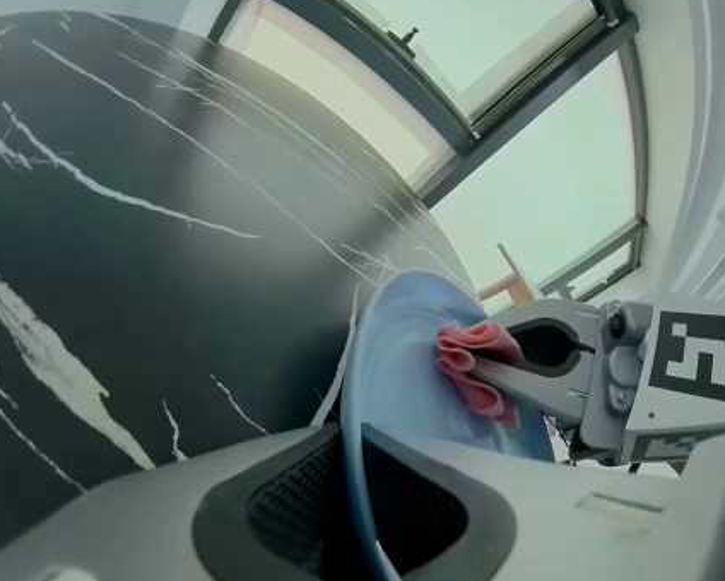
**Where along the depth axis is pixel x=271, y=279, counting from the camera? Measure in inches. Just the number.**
5.4

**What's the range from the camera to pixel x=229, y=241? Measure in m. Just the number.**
0.130

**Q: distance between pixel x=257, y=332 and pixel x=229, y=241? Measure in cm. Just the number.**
5.5

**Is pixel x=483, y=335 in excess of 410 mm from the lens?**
No.

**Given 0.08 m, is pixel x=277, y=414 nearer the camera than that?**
No.

